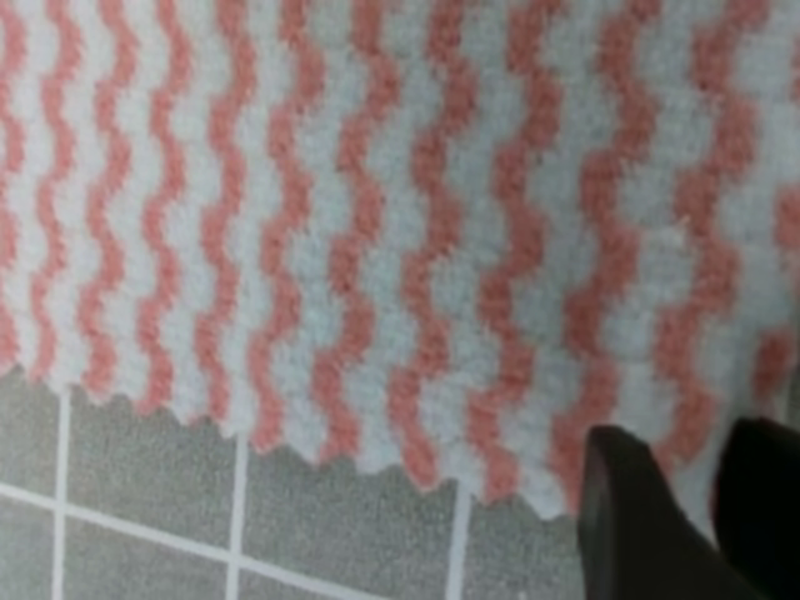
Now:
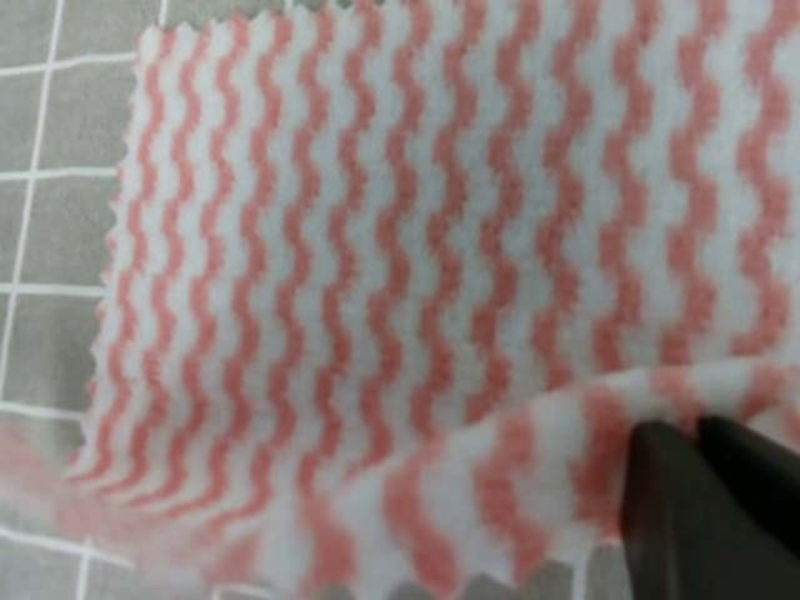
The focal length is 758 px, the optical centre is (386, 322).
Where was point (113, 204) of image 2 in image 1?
out of view
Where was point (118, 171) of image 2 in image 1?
out of view
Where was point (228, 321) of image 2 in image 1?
out of view
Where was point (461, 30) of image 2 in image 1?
out of view
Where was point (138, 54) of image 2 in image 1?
out of view
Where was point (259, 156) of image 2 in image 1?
out of view
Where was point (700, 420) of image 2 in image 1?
on the gripper
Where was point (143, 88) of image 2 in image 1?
out of view
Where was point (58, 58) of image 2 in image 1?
out of view
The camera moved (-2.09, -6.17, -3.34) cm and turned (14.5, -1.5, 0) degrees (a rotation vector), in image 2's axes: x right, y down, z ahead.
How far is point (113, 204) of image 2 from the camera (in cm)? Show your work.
Same point in image 1: out of view, so can't triangulate
Estimated depth ≈ 23.8 cm
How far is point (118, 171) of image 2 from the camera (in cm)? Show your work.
Same point in image 1: out of view, so can't triangulate
Estimated depth ≈ 23.9 cm
